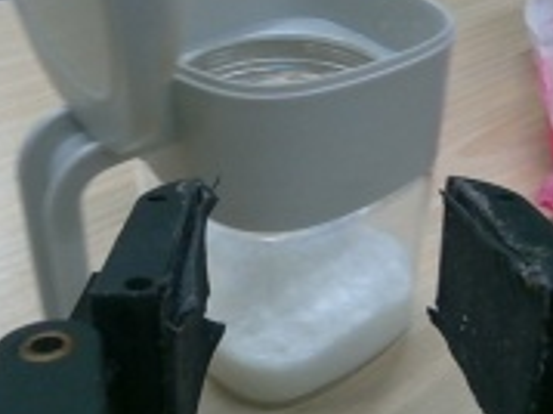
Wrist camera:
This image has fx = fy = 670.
Input: Quick one: how much further out is point <418, 143> than point <350, 97>? Report lengths in inches. Reply in plain English.
Output: About 0.9in.
Input: Using depth, how far is the container at <313, 168> from point <387, 325>? Report lengths in inches. Reply in plain English.
Output: They're about 3.0in apart.
Input: How much further from the camera does the container at <313, 168> appear to be than point <159, 298>? Report lengths in inches. Reply in plain English.
Output: 2.9in behind.
Input: What's the depth to point <282, 403>? Report lengths in inches. Reply in plain English.
Output: Looks like 7.8in.
Input: How far into the scene is point <495, 390>, counting from the camera? Report lengths in inches. Reply in plain English.
Output: About 3.3in.
